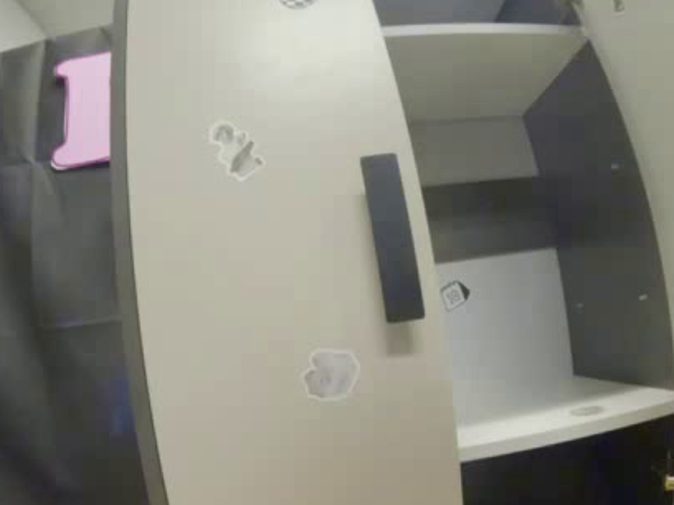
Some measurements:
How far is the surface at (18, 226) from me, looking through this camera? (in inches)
Around 38.0 in.
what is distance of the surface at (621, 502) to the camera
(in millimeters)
568 mm.
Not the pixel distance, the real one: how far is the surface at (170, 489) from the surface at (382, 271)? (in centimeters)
Around 28.6 cm, point to point.
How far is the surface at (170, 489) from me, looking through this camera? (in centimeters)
Approximately 40.9 cm.
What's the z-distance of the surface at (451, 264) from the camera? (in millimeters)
Estimated at 771 mm.
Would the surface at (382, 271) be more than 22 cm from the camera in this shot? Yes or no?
Yes.
